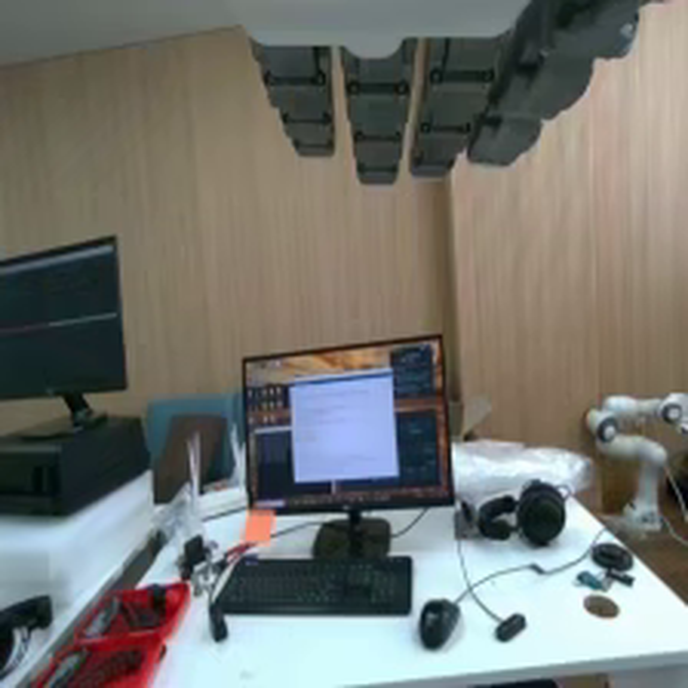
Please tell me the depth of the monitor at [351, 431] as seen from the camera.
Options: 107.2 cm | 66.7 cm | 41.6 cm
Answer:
107.2 cm
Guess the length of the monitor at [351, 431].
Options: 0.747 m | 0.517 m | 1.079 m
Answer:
0.517 m
